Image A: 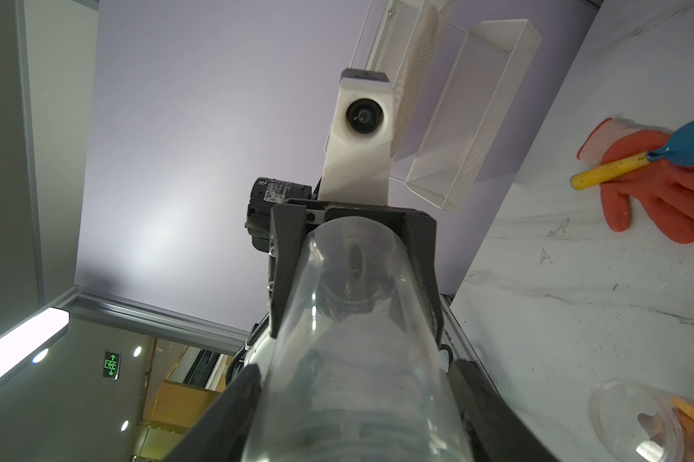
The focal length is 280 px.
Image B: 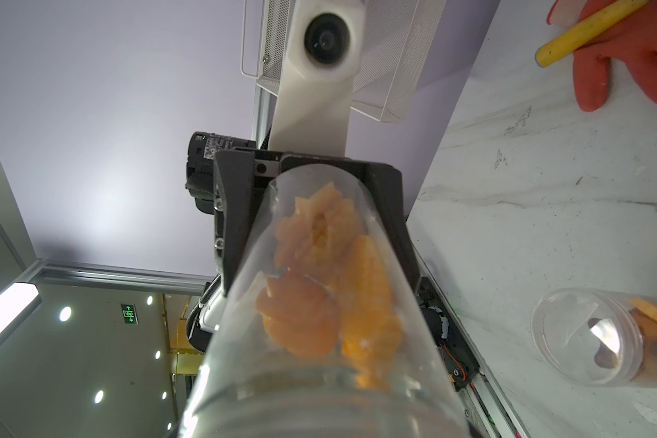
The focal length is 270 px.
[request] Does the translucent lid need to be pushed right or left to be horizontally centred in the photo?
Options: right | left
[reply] left
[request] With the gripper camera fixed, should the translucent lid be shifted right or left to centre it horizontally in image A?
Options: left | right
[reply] left
